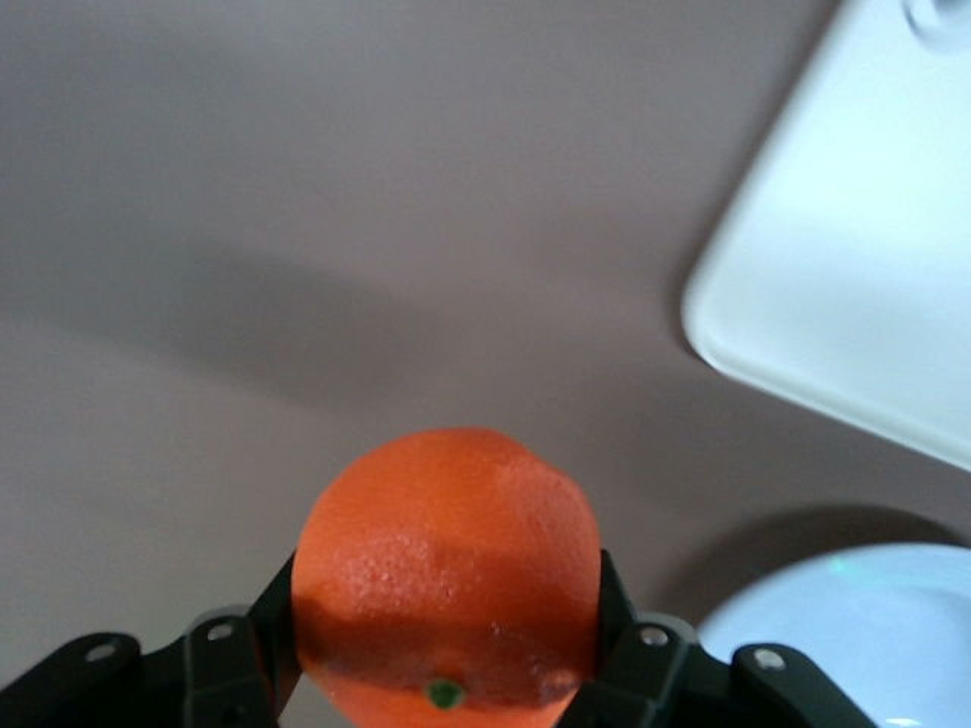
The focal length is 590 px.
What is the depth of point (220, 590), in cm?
37.5
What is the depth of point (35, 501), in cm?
35.7
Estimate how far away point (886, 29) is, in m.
0.23
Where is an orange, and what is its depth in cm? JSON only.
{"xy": [446, 564], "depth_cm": 11.2}
